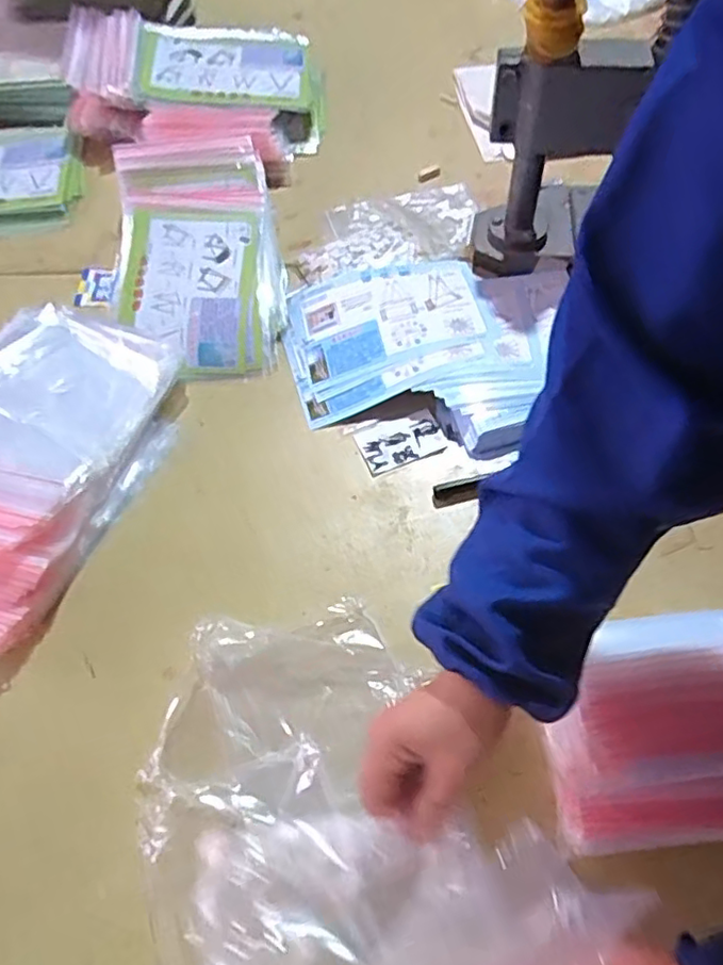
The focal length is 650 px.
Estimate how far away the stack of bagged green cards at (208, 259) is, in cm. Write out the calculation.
Edge pixels: (194, 142), (194, 380)
Actual size ≈ 26.7 cm
Apparent size = 380 - 142 = 238 px
Distance from the camera = focal length · actual size / apparent size = 650 · 26.7 / 238 = 72.9 cm
